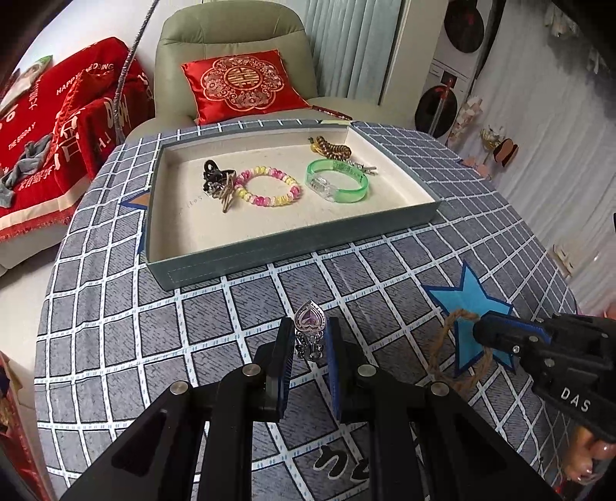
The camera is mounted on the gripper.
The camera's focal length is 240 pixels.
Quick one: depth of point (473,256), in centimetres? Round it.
~24 centimetres
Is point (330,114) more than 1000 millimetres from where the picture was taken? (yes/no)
no
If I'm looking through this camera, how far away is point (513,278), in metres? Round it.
~0.23 metres
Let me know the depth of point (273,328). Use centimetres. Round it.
~16 centimetres
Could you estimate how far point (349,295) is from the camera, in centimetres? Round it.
~18 centimetres
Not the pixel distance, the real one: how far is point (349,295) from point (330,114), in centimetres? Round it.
~75 centimetres
